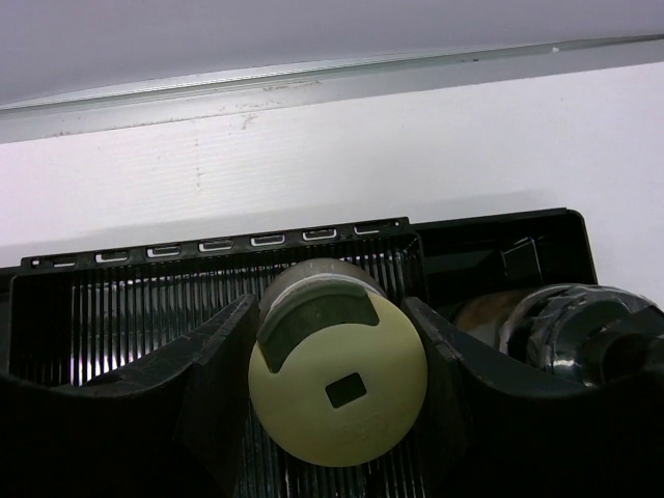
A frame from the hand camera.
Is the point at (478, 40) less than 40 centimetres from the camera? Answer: yes
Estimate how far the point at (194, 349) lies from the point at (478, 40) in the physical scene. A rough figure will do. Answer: 31 centimetres
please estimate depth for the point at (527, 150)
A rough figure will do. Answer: 28 centimetres
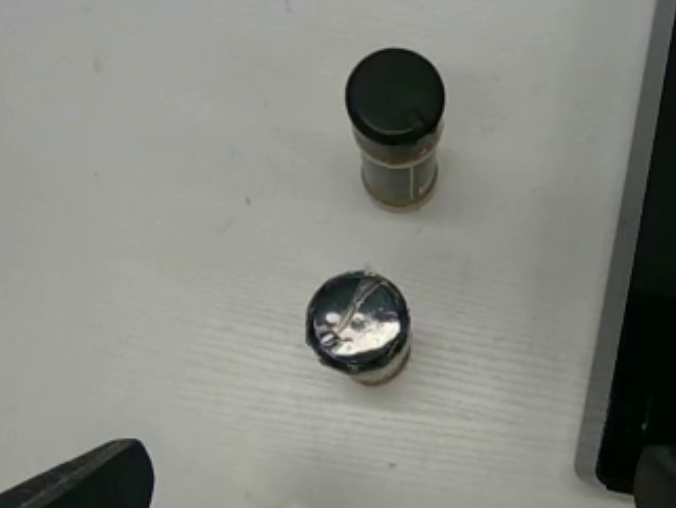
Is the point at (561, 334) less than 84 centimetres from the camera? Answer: yes
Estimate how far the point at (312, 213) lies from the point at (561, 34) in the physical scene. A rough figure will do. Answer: 17 centimetres
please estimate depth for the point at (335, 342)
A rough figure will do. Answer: 32 centimetres
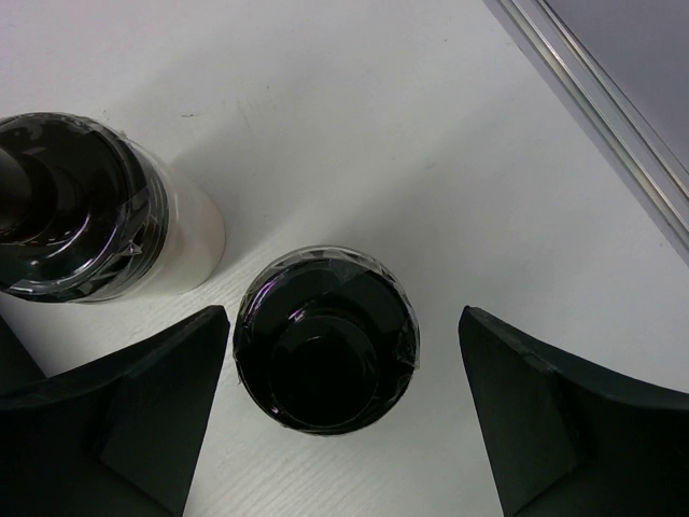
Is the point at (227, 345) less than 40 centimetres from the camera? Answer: yes
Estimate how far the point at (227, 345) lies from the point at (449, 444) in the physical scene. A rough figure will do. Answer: 13 centimetres
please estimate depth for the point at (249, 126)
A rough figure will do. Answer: 24 centimetres
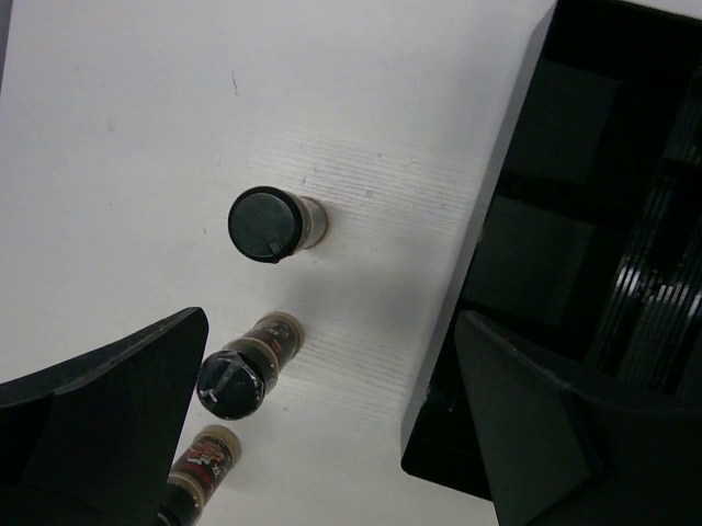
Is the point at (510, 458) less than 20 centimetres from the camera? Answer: yes
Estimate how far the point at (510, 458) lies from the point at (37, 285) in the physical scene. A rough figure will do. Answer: 40 centimetres
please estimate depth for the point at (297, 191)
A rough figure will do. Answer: 33 centimetres
